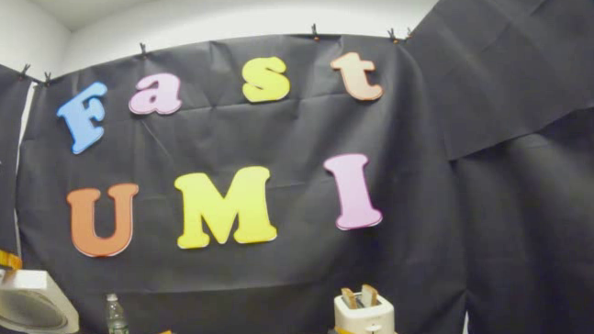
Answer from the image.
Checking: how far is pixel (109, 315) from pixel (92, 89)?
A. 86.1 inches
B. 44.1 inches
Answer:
B.
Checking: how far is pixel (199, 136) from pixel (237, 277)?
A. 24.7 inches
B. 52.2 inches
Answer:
A.
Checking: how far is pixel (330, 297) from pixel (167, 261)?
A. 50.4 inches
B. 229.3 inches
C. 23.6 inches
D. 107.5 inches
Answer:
C.
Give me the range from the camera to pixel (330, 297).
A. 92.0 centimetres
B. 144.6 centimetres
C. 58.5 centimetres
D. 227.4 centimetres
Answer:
A.
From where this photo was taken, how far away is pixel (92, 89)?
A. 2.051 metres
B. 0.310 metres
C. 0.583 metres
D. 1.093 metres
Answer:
D.
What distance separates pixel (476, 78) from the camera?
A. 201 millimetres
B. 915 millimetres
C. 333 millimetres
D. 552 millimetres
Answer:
B.
